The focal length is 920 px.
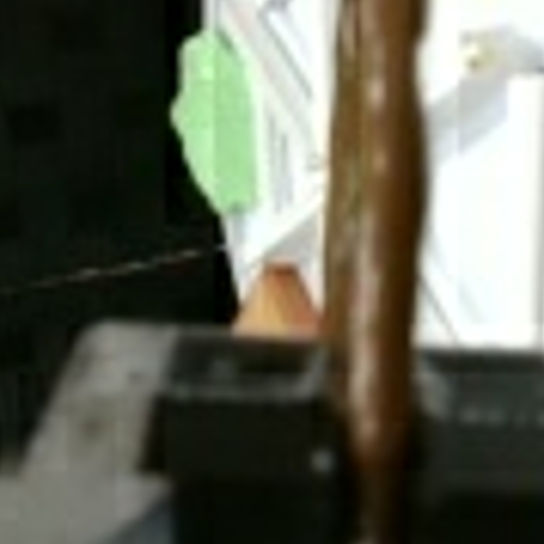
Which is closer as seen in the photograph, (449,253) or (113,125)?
(449,253)

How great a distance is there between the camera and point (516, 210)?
195mm

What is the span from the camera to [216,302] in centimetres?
78.0

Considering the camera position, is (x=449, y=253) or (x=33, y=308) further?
(x=33, y=308)

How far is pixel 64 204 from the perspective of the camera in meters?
0.702

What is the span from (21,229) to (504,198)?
1.776 feet

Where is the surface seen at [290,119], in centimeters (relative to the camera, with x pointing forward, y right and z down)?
(27.9, 0.6, -4.6)

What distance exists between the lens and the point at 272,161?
1.080 feet

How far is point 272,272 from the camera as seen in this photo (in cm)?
34.2

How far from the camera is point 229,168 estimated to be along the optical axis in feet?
1.217

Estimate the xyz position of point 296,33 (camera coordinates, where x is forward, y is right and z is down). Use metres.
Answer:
(0.304, 0.008, -0.078)

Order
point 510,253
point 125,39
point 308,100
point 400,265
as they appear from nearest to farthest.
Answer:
point 400,265
point 510,253
point 308,100
point 125,39

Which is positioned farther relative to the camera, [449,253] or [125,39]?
[125,39]

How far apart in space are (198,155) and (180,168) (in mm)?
337

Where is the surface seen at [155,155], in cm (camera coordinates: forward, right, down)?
(71.1, -8.8, -8.8)

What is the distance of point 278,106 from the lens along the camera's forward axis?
0.285 meters

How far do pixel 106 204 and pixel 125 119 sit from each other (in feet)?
0.223

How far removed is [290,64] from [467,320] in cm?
11.4

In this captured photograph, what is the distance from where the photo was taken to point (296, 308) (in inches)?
13.14

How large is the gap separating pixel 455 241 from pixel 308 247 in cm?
9.1

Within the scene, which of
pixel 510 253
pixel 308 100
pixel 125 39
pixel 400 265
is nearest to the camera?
pixel 400 265

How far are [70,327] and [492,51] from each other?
0.601 metres

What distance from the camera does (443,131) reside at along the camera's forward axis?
221mm
